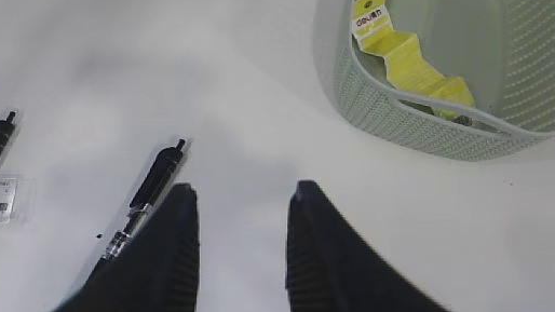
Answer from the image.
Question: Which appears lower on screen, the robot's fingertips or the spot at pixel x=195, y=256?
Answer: the spot at pixel x=195, y=256

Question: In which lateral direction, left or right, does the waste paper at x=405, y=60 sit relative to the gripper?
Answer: right

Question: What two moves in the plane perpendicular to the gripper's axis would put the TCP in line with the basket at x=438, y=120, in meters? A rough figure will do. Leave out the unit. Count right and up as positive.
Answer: +0.13, -0.08

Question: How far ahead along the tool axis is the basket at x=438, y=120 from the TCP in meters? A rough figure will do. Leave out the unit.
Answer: 0.19

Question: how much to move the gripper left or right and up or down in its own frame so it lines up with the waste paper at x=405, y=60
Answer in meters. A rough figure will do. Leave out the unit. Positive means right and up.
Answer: +0.14, -0.08

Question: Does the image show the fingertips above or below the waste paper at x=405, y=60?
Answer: below

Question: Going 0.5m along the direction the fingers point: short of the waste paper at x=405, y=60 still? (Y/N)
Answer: N

